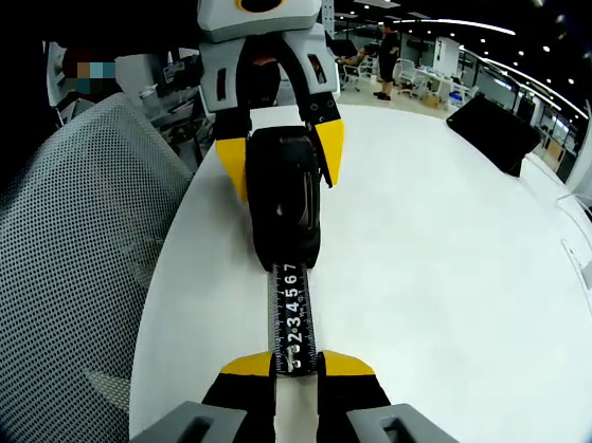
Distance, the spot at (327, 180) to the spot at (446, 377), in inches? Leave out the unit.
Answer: 6.5
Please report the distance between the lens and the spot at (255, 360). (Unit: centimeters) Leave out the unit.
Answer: 8.6
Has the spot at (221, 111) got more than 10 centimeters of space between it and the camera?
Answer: yep
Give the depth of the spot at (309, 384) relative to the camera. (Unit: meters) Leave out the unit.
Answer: 0.106
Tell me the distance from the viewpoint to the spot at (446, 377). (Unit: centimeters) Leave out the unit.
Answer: 9.7
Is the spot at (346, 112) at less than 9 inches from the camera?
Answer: nope
